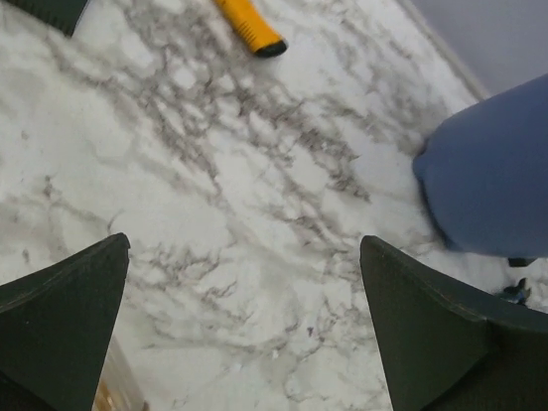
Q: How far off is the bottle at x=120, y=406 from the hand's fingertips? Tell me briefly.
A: The gap from the gripper tips to the bottle at x=120, y=406 is around 15.5 centimetres.
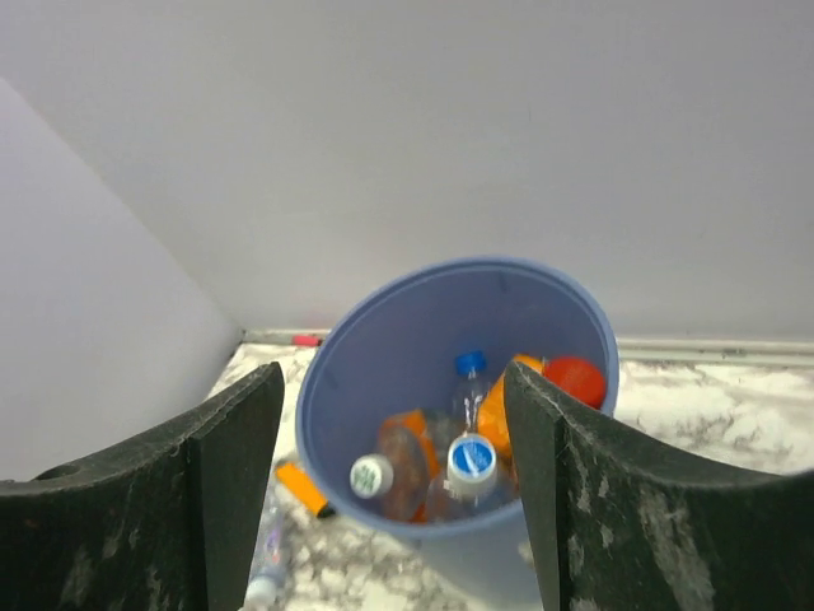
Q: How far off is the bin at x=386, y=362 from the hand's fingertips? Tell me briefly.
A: The gap from the gripper tips to the bin at x=386, y=362 is around 33.3 centimetres.
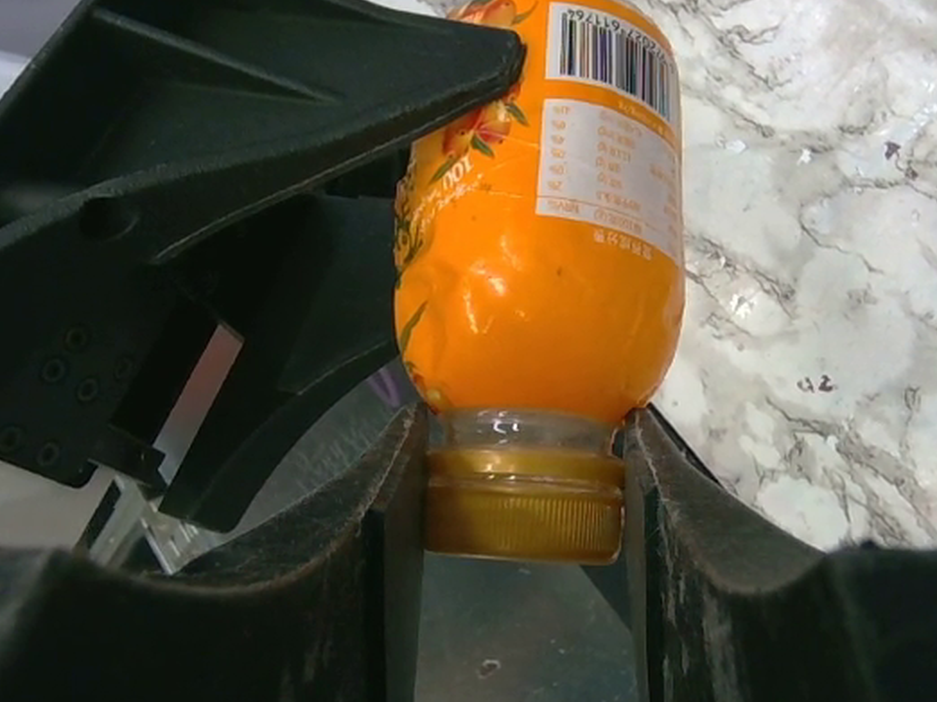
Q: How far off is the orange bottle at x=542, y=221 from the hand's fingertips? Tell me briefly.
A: The gap from the gripper tips to the orange bottle at x=542, y=221 is around 4.5 centimetres.
